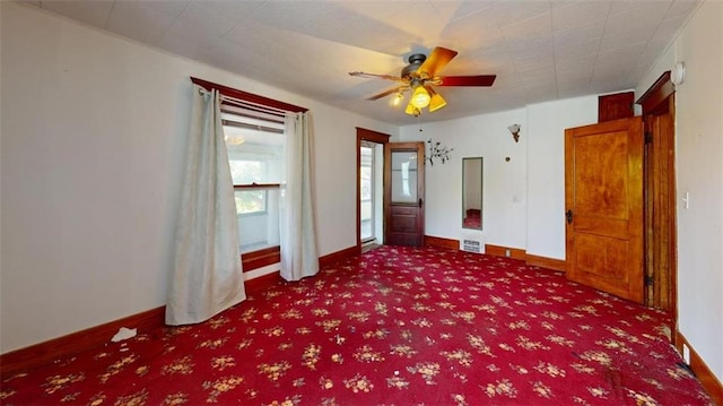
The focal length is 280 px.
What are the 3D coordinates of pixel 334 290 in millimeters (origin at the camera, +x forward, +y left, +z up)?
(3379, 319, -1044)

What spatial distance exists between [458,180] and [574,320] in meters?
3.08

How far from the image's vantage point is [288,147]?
3.60 m

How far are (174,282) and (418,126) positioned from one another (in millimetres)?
4831

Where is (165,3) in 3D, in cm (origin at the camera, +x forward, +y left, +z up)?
(189, 132, 134)

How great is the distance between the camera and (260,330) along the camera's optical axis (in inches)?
97.2

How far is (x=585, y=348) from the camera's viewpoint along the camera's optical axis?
85.4 inches

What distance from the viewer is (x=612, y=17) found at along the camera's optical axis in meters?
2.04

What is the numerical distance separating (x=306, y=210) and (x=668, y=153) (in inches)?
154

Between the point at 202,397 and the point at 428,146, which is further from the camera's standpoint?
the point at 428,146

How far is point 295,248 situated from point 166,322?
150 centimetres

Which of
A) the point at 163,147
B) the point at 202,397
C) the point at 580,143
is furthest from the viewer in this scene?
the point at 580,143

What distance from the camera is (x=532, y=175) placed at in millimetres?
4328

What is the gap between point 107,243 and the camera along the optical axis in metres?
2.31

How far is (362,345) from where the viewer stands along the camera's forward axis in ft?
7.32

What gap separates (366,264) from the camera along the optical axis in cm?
443

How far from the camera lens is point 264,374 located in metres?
1.90

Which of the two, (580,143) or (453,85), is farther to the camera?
(580,143)

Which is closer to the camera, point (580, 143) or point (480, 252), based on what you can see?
point (580, 143)

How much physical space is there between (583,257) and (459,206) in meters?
2.07

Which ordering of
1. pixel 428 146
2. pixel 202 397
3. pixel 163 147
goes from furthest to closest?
pixel 428 146
pixel 163 147
pixel 202 397

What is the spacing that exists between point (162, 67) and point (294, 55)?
119 centimetres

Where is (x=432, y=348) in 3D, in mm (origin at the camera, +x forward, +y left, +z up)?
(2178, -546, -1127)
